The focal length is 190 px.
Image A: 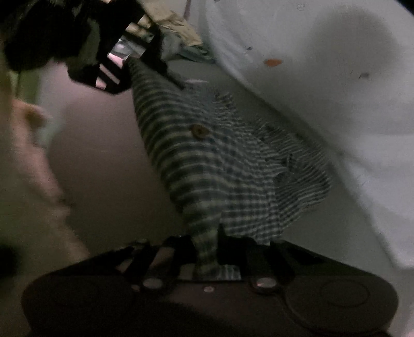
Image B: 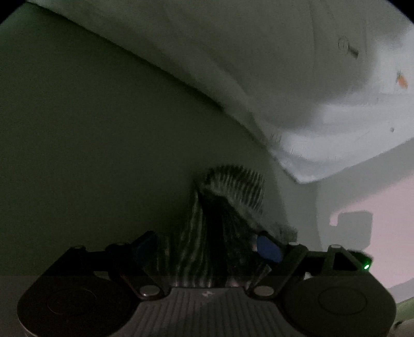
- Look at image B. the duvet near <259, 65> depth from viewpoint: 24 centimeters
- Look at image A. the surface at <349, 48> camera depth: 30 centimeters
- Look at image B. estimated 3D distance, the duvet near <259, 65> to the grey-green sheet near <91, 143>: 25 centimeters
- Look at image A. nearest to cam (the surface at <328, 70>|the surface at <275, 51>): The surface at <328, 70>
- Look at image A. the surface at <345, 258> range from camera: 31 centimeters
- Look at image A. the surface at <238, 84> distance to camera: 58 centimeters
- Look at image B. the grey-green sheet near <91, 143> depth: 16 centimeters
